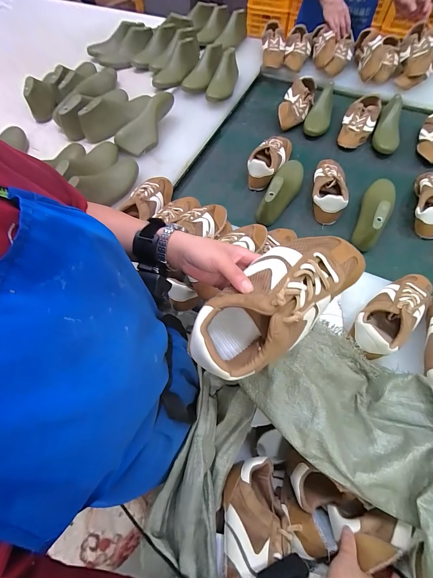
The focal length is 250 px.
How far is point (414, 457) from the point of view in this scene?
1.122ft

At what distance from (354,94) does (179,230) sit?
113.3cm

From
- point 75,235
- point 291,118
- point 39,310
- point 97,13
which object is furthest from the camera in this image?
point 97,13

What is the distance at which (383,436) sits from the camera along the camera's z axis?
377 millimetres

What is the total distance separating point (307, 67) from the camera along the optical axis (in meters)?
1.037

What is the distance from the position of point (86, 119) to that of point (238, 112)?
548 mm

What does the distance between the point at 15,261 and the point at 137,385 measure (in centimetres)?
12.9

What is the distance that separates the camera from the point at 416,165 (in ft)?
2.877

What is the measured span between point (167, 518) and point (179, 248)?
16.47 inches

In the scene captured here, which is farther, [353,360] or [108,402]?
[353,360]

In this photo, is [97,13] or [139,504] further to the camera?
[97,13]

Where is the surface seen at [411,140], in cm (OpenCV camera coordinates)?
(69.7, -53.0, 90.4)

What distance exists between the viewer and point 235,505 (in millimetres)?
407

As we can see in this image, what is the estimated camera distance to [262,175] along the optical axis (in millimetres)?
766

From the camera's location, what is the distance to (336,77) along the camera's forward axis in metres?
1.017

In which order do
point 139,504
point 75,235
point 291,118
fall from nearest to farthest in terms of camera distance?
1. point 75,235
2. point 139,504
3. point 291,118

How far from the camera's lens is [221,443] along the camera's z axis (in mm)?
449

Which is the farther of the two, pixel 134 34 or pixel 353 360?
pixel 134 34

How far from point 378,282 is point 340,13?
111.5cm

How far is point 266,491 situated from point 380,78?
4.671 feet

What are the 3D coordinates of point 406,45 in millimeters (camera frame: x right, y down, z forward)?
(731, -936, 975)

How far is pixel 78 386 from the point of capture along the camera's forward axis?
171mm

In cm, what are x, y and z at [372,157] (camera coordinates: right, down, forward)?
(54.6, -46.3, 88.9)
